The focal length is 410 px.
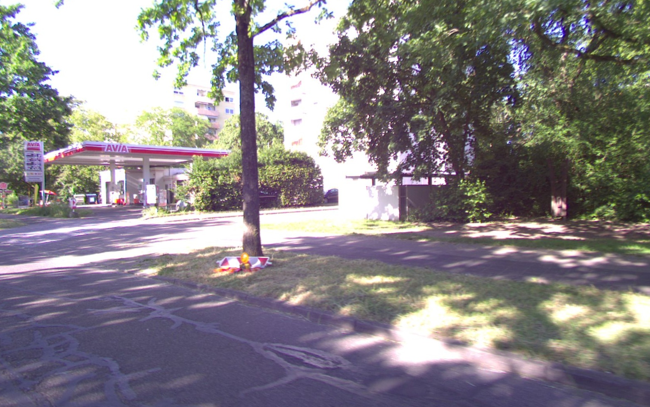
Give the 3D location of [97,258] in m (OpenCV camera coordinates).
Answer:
(-5.99, 1.41, 10.52)

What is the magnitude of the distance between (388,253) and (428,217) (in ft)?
25.8

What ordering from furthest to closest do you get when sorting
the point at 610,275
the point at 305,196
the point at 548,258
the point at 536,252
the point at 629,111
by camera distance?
1. the point at 305,196
2. the point at 629,111
3. the point at 536,252
4. the point at 548,258
5. the point at 610,275

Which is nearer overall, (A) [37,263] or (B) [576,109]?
(A) [37,263]

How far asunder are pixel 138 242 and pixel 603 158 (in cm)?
1974

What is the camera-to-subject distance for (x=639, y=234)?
13.6 meters

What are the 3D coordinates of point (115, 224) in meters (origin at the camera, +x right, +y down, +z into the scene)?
(-11.68, 1.13, 22.32)

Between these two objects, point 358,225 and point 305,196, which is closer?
point 358,225

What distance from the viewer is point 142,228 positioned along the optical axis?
61.0 feet

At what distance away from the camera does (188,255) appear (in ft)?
32.2

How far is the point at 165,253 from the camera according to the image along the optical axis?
425 inches

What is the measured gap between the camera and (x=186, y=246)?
12130 millimetres

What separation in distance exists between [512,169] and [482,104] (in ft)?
25.1

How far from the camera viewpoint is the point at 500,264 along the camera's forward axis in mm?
7930

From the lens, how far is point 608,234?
1363 centimetres

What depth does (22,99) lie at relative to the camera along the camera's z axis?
24.0 meters

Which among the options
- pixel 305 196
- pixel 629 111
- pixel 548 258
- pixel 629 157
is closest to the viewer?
pixel 548 258

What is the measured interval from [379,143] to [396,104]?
414 centimetres

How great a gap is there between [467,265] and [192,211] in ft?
65.3

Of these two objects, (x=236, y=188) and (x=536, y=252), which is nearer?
(x=536, y=252)

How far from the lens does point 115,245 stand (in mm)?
12980

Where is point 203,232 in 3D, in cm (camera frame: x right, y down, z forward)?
(-485, 110, 1621)

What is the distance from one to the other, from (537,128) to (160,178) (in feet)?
132
